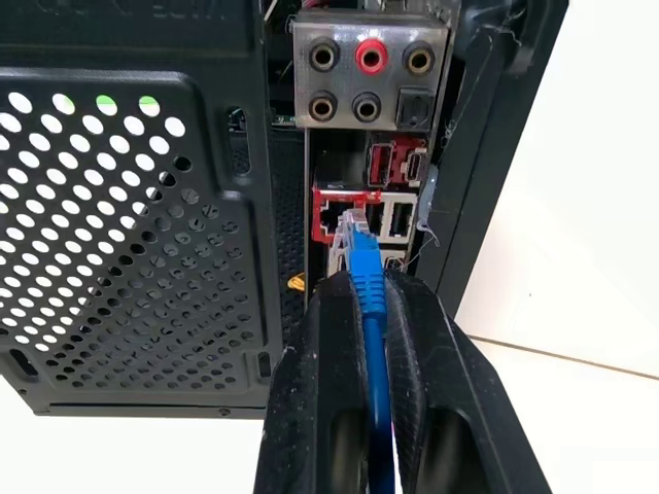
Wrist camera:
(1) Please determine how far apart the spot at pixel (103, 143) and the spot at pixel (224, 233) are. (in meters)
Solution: 0.041
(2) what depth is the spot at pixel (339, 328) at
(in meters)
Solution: 0.070
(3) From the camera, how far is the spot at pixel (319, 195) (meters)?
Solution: 0.123
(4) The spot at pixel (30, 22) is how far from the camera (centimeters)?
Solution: 9.0
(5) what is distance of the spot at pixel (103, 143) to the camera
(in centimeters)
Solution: 10.8
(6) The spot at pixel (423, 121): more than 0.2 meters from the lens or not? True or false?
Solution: false
